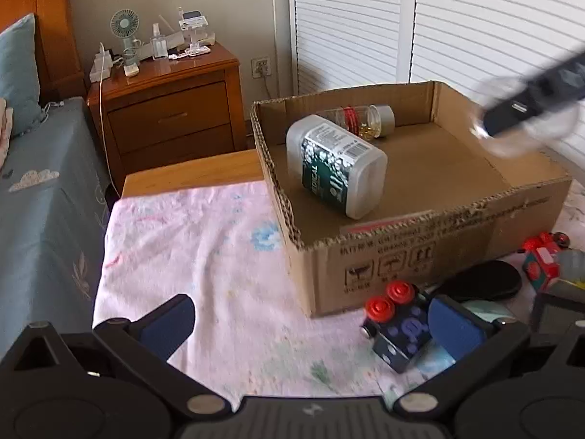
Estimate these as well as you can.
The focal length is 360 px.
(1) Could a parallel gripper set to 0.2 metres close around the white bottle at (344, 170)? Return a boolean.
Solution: True
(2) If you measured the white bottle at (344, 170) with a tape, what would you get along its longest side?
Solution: 0.097 metres
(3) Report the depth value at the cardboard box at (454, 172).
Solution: 0.373 metres
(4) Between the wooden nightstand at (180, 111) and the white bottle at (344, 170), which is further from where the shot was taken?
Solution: The wooden nightstand
